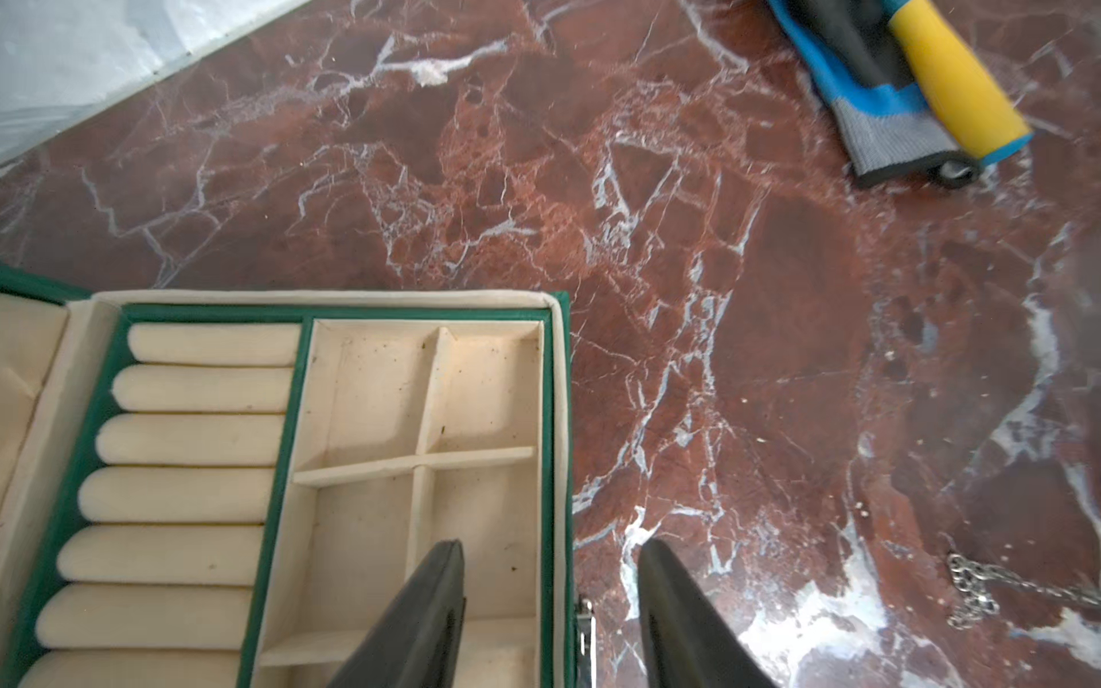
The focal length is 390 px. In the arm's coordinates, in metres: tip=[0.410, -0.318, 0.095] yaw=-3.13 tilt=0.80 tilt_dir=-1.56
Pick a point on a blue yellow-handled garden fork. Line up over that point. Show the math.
Blue yellow-handled garden fork: pixel (953, 90)
Where the gripper would land: (548, 545)
Gap right in the image ≈ 0.234 m
Gap up in the image ≈ 0.218 m
Image right, in the arm's axes = (cos(yaw), sin(yaw)) = (cos(-3.13), sin(-3.13)) = (-1.000, -0.012)
Image up, in the arm's axes = (-sin(yaw), cos(yaw)) = (0.012, -1.000)
Move = gap right · image right + gap up · image up = 0.234 · (-1.000, -0.012) + 0.218 · (0.012, -1.000) = (-0.231, -0.221) m
Target = tip + move = (0.410, -0.318) + (-0.231, -0.221) = (0.179, -0.539) m
Length of the move = √((-0.231)² + (-0.221)²) = 0.320 m
Lined up before the move (within 0.02 m)? 0.320 ≥ 0.02, so no
